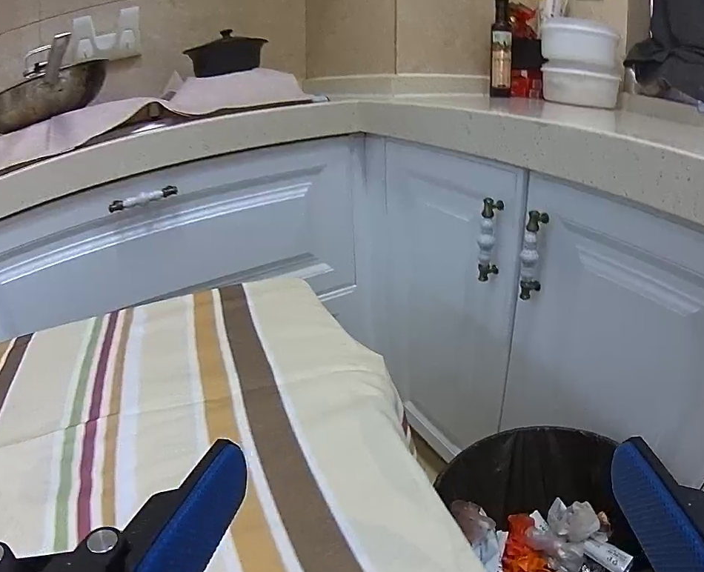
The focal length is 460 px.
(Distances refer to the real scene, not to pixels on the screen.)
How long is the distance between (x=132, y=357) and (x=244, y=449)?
0.19 m

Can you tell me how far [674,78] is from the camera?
68.0 centimetres

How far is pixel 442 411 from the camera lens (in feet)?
2.84

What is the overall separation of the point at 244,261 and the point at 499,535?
611 mm

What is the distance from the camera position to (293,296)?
0.50 metres

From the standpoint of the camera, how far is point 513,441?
0.50 m

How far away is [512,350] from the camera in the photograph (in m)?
0.63

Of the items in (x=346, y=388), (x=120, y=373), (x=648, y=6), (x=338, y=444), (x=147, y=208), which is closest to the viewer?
(x=338, y=444)

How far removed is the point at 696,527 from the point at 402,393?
3.158 ft

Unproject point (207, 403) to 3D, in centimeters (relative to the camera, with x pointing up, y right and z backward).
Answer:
(-8.9, -11.6, -34.0)

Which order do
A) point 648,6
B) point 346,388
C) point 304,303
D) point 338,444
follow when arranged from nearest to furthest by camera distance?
point 338,444 → point 346,388 → point 304,303 → point 648,6

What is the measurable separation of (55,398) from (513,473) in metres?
0.51

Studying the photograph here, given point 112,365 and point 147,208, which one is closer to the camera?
point 112,365

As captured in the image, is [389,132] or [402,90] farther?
[402,90]

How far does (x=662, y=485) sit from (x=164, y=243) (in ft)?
2.53

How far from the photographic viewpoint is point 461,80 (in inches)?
37.36

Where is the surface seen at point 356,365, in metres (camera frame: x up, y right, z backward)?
(-0.065, 0.003, -0.373)

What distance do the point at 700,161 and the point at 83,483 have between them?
1.789ft

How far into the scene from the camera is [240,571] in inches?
8.19

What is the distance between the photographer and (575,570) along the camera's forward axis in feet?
1.32

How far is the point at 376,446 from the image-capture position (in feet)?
0.94

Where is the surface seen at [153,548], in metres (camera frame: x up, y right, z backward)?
(-0.048, -0.040, -0.071)

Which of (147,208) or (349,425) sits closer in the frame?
(349,425)
